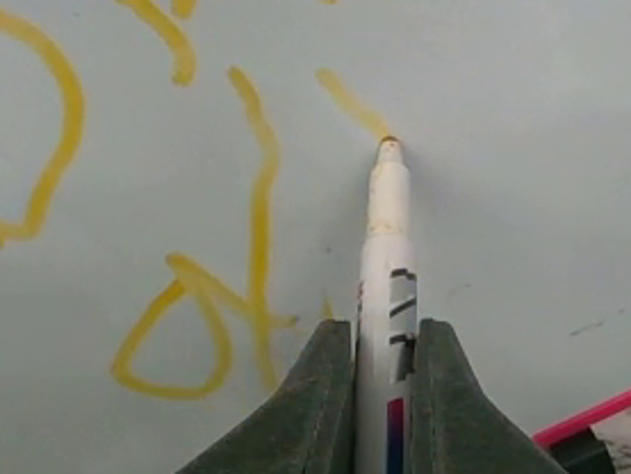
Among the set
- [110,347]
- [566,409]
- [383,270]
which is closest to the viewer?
[383,270]

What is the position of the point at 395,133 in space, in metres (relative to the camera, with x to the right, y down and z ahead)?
(0.016, -0.021, 0.182)

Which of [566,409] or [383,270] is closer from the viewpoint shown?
[383,270]

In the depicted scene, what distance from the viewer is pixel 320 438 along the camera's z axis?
0.098 m

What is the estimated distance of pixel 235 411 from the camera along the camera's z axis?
219mm

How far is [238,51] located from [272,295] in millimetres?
57

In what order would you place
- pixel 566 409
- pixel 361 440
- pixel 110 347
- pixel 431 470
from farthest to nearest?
pixel 566 409 > pixel 110 347 > pixel 361 440 > pixel 431 470

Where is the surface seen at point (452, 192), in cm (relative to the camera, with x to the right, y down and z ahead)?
(3.0, -1.0, 19.2)

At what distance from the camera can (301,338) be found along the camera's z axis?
0.685ft

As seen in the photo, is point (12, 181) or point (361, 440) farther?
point (12, 181)

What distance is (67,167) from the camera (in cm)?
17.8

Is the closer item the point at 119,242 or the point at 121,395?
the point at 119,242

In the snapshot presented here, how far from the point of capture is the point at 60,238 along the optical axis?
0.186 metres

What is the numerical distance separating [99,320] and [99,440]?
36 mm

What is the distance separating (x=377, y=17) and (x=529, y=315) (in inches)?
3.40

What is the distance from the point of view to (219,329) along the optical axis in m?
0.204

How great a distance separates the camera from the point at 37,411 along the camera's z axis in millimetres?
211

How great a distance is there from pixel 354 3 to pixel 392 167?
32 mm

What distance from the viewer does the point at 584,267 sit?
0.208 metres

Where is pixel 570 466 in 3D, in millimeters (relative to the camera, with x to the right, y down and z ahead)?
(67, 60, 228)

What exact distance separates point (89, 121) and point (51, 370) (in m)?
0.061

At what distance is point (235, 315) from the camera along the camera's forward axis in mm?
203

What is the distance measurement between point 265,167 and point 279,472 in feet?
0.336
